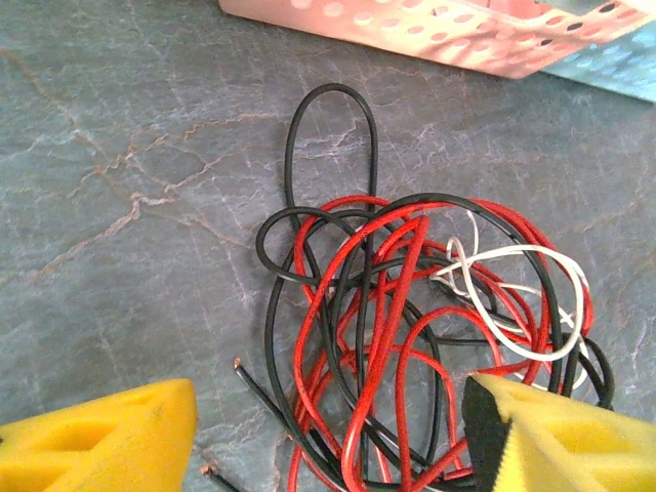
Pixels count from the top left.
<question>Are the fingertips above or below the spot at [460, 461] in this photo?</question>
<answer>In the photo, the fingertips are above the spot at [460, 461].</answer>
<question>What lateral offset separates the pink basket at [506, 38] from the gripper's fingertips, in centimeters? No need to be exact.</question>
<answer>Relative to the jaws, the side-to-side position of the pink basket at [506, 38] is 9 centimeters right.</answer>
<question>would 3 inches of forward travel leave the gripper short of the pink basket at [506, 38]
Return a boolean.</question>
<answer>True</answer>
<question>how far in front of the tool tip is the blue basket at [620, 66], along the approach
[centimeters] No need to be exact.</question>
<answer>The gripper's remaining advance to be level with the blue basket at [620, 66] is 22 centimeters.</answer>
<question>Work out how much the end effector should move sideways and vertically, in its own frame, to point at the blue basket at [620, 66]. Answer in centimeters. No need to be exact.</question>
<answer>To line the gripper up with the blue basket at [620, 66] in its own frame, it should move 19 centimeters right and 6 centimeters up.</answer>
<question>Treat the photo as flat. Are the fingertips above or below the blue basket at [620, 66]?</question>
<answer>The fingertips appear below the blue basket at [620, 66] in the photo.</answer>
